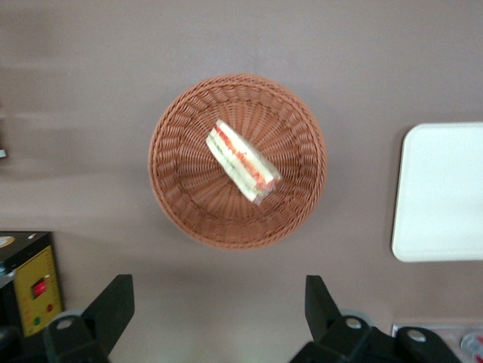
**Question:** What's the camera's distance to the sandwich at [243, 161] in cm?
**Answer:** About 43 cm

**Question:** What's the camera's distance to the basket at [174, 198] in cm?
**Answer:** About 52 cm

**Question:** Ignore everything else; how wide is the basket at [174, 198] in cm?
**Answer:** About 29 cm

